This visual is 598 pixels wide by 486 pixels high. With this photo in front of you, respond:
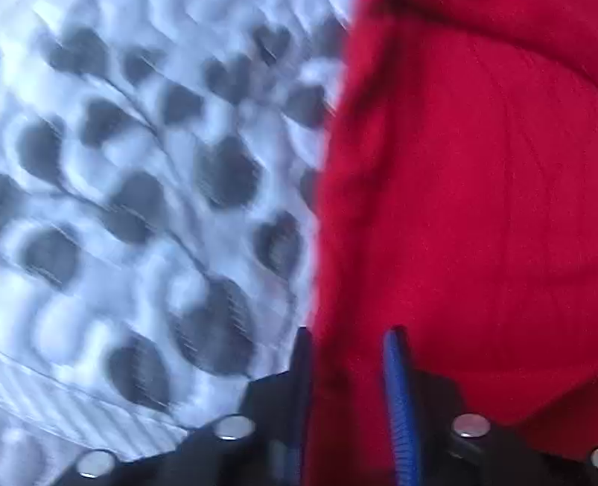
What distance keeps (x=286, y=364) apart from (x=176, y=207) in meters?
0.061

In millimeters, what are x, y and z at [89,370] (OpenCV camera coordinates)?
(-64, 39, 124)

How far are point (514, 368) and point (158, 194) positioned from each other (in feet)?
0.477

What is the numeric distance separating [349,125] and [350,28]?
0.045 metres

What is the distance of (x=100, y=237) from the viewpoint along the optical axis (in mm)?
132

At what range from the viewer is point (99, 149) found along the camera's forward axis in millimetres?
136

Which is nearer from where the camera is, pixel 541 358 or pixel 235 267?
pixel 235 267

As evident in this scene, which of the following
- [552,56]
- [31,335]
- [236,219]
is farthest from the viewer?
[552,56]

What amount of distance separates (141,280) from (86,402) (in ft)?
0.138

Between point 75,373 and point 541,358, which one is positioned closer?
point 75,373

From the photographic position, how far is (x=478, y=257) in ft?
0.542

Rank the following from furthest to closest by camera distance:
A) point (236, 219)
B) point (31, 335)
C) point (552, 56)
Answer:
point (552, 56), point (236, 219), point (31, 335)

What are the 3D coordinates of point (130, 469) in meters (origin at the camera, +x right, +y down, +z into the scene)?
(-0.030, 0.040, 0.069)

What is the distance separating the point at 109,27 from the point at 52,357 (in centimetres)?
11.5

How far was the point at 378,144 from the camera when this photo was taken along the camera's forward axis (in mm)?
164

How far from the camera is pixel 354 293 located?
0.499 ft

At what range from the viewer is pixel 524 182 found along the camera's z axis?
0.179 m

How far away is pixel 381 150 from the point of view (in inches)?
6.45

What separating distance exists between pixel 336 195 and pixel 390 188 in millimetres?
22

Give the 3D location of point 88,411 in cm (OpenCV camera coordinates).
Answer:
(-6.5, 5.1, 12.2)

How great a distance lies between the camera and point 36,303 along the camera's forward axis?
12.3cm

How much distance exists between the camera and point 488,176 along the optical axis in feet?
0.574
